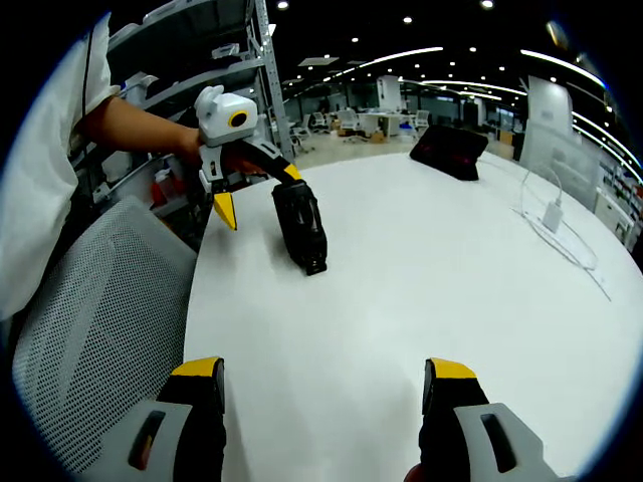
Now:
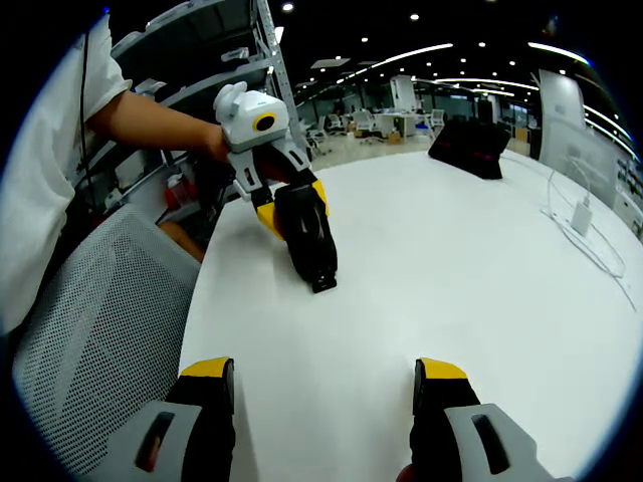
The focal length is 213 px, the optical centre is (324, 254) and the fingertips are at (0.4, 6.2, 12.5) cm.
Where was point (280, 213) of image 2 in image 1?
[280, 207]
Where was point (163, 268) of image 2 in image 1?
[162, 258]
